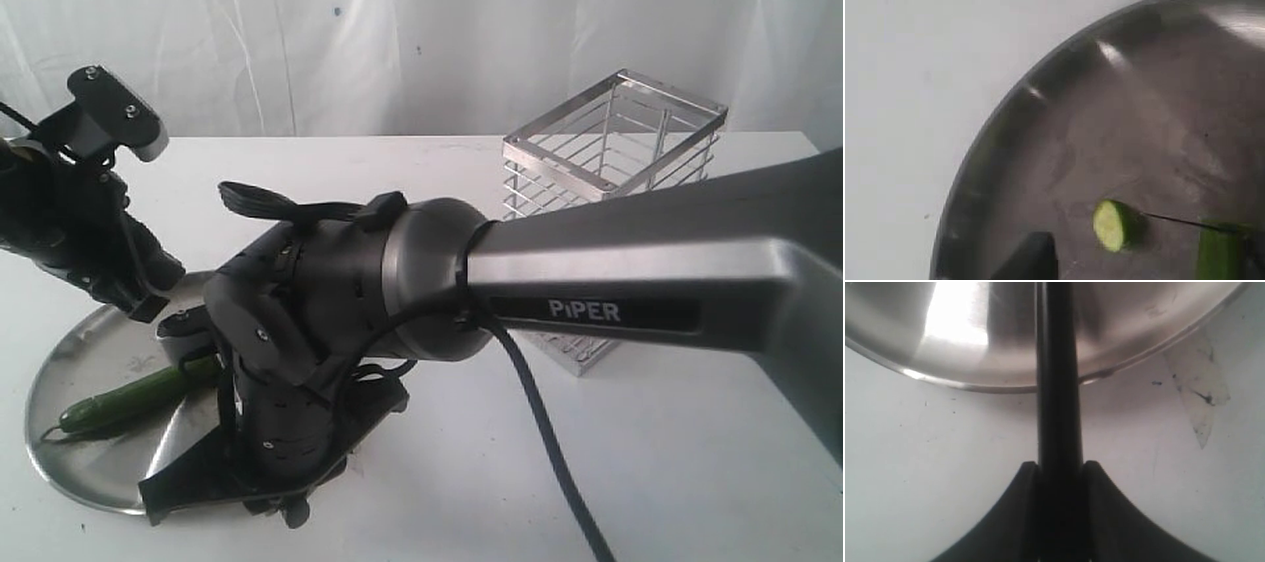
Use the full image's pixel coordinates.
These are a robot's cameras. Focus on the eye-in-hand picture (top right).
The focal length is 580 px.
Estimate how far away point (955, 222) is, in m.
0.275
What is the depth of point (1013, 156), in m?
0.275
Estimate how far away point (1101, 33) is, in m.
0.277
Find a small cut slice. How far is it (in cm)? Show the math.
Pixel: (1113, 225)
Edge pixels: (1094, 212), (1137, 240)
Apparent size = sqrt((1137 - 1094)**2 + (240 - 212)**2) = 51 px
Real size ~ 2.2 cm
Depth = focal length * real size / apparent size = 580 * 2.2 / 51 = 25.0 cm
